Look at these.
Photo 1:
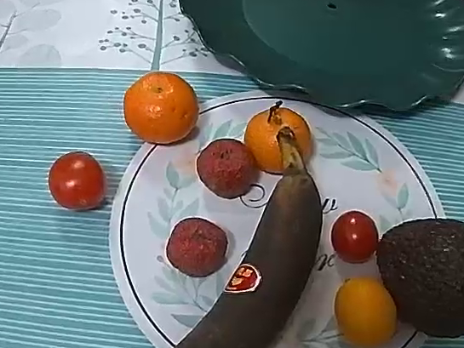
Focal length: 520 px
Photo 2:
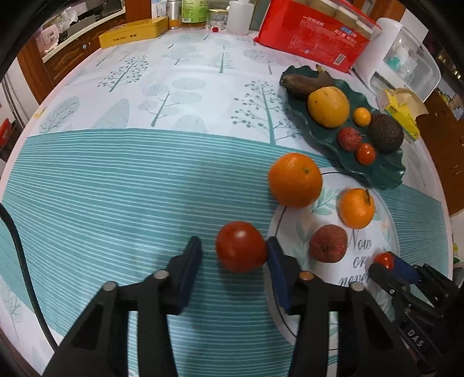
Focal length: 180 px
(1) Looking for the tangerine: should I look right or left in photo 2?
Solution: right
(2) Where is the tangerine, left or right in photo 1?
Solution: left
